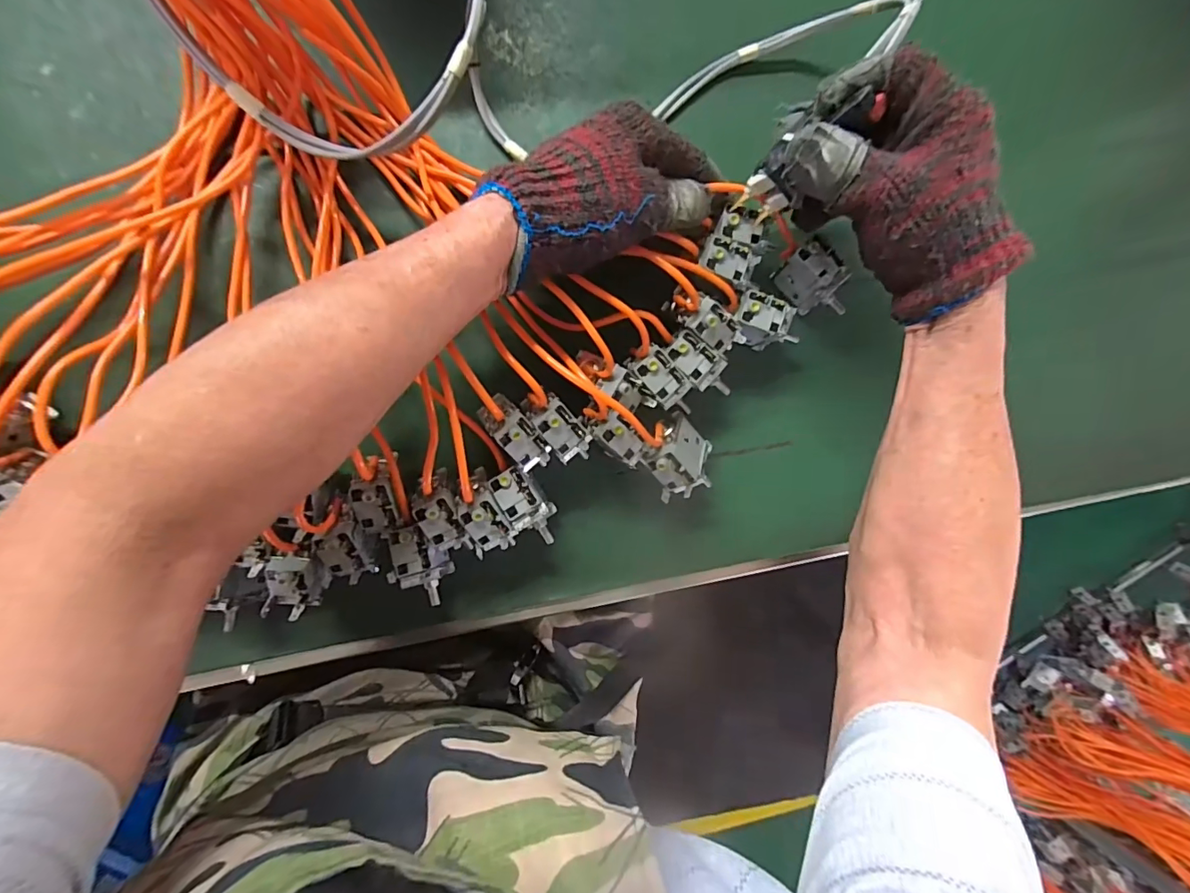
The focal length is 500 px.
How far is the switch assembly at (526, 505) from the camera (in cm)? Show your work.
Endpoints: (509, 467), (550, 544)
Actual size ≈ 5.8 cm
Size in pixels = sqrt((550 - 509)^2 + (544 - 467)^2) = 87 px
Depth = focal length * actual size / size in pixels = 500 * 5.8 / 87 = 33.3 cm
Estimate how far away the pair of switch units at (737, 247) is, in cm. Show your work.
Endpoints: (754, 208), (719, 276)
Actual size ≈ 5.0 cm
Size in pixels = sqrt((754 - 719)^2 + (276 - 208)^2) = 76 px
Depth = focal length * actual size / size in pixels = 500 * 5.0 / 76 = 32.9 cm
